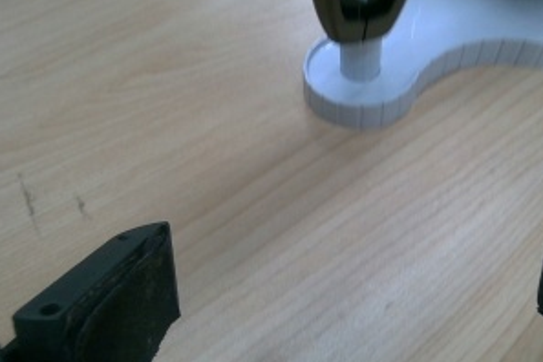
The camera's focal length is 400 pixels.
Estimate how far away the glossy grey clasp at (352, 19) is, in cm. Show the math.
Physical span ≈ 2.9 cm
Edge pixels: (320, 19), (395, 19)
Span in pixels = 395 − 320 = 75 px
Distance = focal length × physical span / span in pixels = 400 × 2.9 / 75 = 15.5 cm
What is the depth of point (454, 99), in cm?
20.2
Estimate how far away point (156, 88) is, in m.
0.22
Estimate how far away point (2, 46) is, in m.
0.25
